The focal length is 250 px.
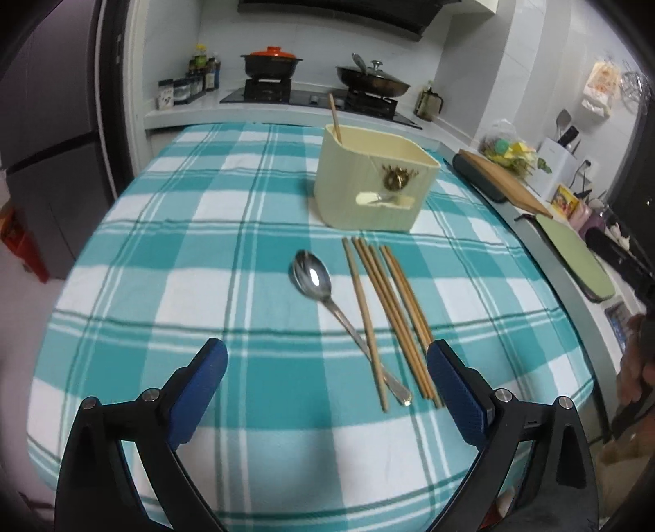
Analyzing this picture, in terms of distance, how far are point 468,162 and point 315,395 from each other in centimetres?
76.0

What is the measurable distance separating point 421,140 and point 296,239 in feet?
2.311

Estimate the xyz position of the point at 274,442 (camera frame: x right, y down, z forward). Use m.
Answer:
(-0.042, 0.139, 0.168)

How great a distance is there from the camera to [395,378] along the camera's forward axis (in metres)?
0.226

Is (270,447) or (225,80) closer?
(270,447)

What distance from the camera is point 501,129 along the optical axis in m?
0.746

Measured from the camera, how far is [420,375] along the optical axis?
0.749 ft

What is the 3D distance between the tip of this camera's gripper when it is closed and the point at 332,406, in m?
0.109

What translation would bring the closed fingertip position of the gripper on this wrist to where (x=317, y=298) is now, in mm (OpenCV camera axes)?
(-8, -5, 144)

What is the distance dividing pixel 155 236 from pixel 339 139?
31.5cm

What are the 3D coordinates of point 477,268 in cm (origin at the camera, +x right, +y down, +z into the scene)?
(25.8, -0.4, 37.5)

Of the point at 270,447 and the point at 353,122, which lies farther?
the point at 353,122

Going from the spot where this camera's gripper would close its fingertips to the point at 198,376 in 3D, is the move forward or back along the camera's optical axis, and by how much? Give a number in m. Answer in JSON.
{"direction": "back", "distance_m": 0.050}

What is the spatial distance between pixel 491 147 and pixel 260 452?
46.38 inches

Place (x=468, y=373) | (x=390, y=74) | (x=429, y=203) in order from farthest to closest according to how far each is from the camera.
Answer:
(x=390, y=74) > (x=429, y=203) > (x=468, y=373)

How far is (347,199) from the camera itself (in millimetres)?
333

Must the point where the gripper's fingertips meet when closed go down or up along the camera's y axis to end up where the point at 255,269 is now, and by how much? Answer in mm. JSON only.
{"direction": "up", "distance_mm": 37}

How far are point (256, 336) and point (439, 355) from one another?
182 millimetres

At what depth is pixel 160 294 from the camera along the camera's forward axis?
23.9cm

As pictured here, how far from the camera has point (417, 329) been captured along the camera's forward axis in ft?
0.884

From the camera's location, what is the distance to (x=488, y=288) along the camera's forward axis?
348mm

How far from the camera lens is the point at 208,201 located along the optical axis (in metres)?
0.365

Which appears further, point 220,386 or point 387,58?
point 387,58

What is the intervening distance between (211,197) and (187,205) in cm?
4.2

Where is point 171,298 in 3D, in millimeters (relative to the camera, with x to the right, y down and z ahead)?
(-168, 30, 239)

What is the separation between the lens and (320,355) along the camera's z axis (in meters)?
0.233

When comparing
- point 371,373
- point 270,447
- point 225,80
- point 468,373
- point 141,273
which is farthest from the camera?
point 225,80
